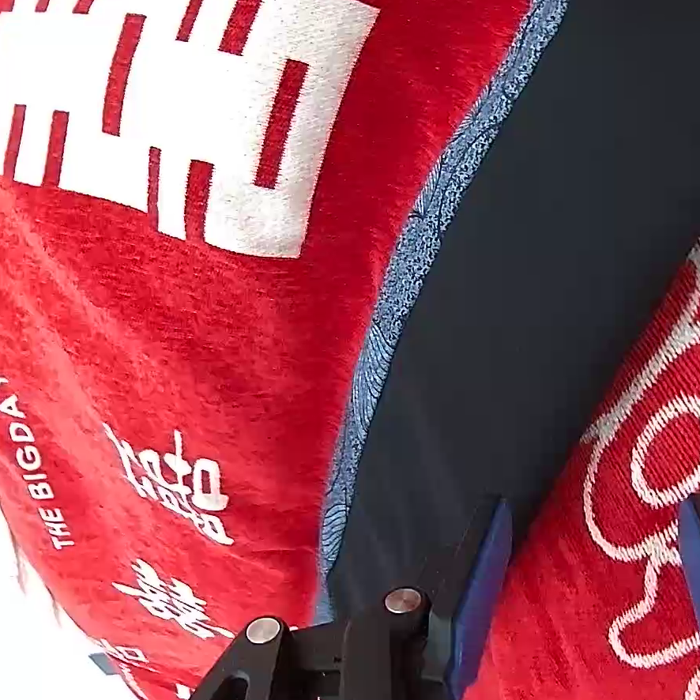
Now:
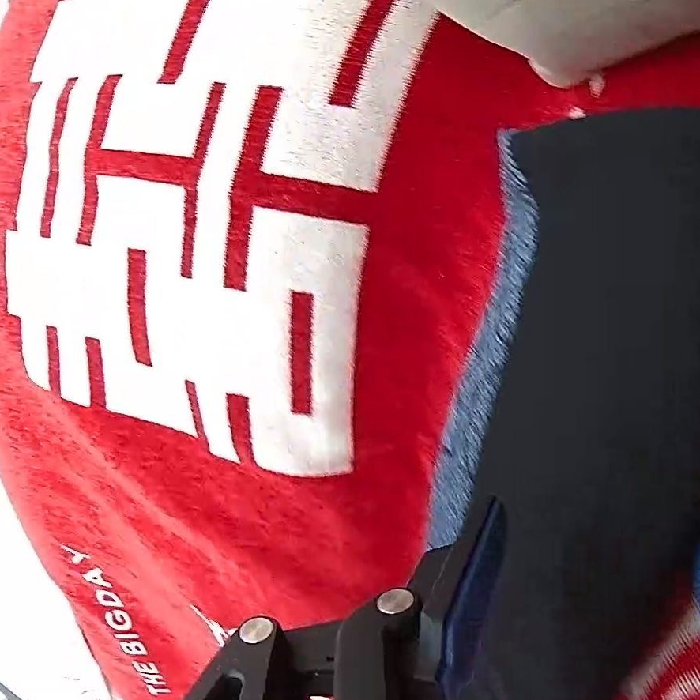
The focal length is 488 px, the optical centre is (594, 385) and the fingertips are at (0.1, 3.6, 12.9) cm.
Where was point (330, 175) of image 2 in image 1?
out of view
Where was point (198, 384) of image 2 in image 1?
[164, 151]
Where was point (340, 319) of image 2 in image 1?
[327, 93]
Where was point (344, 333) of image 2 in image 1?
[328, 108]
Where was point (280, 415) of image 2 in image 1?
[241, 186]
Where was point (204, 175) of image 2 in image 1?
out of view
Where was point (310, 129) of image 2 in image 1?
out of view
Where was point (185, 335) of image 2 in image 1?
[163, 101]
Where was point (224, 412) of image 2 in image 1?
[184, 181]
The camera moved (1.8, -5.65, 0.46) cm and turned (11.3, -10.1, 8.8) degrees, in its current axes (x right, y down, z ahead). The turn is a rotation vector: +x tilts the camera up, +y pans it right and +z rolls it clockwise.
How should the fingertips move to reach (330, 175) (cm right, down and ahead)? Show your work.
In image 1: out of view, so can't triangulate
Depth by eye ≈ 21.0 cm
Right of the camera ≈ -13.8 cm
Down from the camera ≈ -11.0 cm
Offset = (right, down, depth) - fingertips = (-13.8, -11.0, 21.0) - (0.1, 3.6, 12.9) = (-13.9, -14.6, 8.1) cm
Between the fingers? no
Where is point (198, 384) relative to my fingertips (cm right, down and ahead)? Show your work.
In image 1: (164, 151)
Lens distortion: too large to triangulate
Depth by eye ≈ 22.6 cm
Right of the camera ≈ -24.3 cm
Down from the camera ≈ -0.1 cm
Offset = (right, down, depth) - fingertips = (-24.3, -0.1, 22.6) - (0.1, 3.6, 12.9) = (-24.4, -3.7, 9.7) cm
Between the fingers? no
